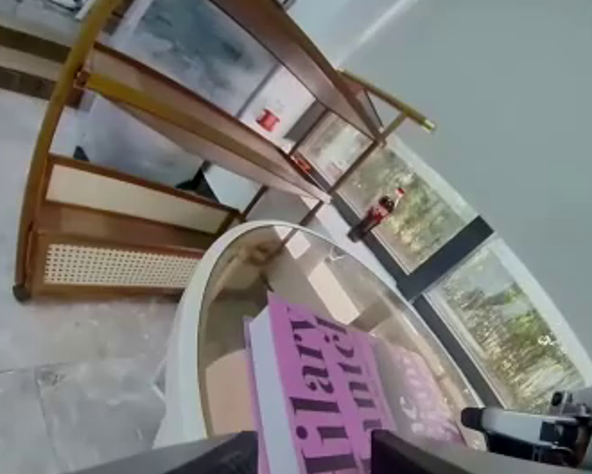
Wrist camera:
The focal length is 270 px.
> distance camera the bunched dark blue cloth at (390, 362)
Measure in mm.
This photo doesn't show any bunched dark blue cloth.
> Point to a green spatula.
No green spatula in view, so I can't say.
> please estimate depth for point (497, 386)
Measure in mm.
I'd estimate 691 mm.
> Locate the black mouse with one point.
The camera can't see the black mouse from here.
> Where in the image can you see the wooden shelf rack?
(158, 76)
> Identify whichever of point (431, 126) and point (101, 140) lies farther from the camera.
I think point (101, 140).
